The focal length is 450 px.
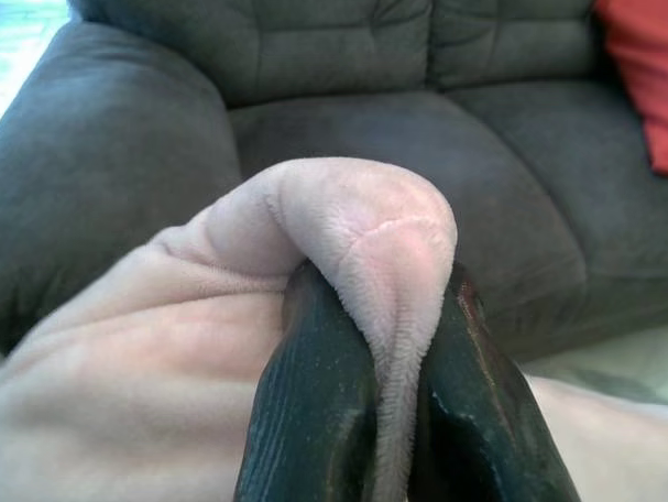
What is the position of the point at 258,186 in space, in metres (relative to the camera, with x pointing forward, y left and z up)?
(0.098, 0.017, 0.014)

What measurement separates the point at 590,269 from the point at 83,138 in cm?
68.6

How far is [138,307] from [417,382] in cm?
7.9

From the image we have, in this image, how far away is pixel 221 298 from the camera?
110 mm

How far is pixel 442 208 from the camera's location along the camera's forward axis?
7.8cm

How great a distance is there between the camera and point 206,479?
8.5cm

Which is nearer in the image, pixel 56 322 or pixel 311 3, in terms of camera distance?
pixel 56 322

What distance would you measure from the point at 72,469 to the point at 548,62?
1.142 meters

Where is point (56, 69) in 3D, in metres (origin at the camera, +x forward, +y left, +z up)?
(0.601, 0.377, 0.246)

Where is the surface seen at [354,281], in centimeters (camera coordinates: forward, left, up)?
(6.4, -0.3, -0.4)

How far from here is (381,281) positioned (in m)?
0.063

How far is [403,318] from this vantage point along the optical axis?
62 millimetres

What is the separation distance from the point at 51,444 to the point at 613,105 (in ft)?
3.490

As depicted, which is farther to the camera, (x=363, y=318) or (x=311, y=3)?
(x=311, y=3)

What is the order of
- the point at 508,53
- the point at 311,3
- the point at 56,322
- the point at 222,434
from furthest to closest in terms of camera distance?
the point at 508,53, the point at 311,3, the point at 56,322, the point at 222,434

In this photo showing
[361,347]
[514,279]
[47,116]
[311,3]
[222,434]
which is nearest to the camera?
[361,347]

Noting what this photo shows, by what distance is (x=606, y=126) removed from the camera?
82.8 centimetres

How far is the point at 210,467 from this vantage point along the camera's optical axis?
0.283ft

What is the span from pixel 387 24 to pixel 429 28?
103mm

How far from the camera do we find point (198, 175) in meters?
0.495

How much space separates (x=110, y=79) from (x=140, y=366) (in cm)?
59.7

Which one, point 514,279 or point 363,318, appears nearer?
point 363,318

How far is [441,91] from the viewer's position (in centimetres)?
96.9
